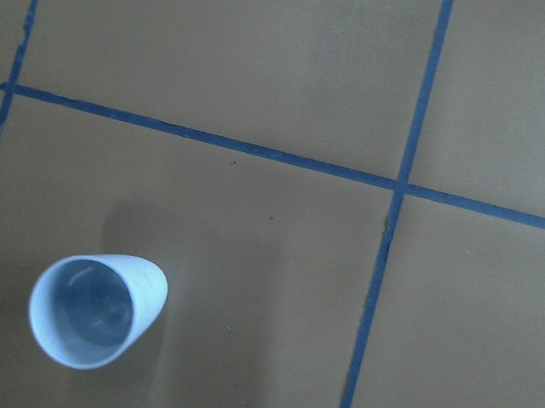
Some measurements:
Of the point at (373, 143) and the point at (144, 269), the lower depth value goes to the point at (144, 269).
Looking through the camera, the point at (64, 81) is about 0.396 m away.
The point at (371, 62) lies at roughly 0.379 m from the camera.
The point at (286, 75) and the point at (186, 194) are 0.151 m apart.
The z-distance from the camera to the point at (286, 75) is 0.383 m.
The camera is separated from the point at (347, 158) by 0.376 m.
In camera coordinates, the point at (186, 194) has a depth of 0.383 m.
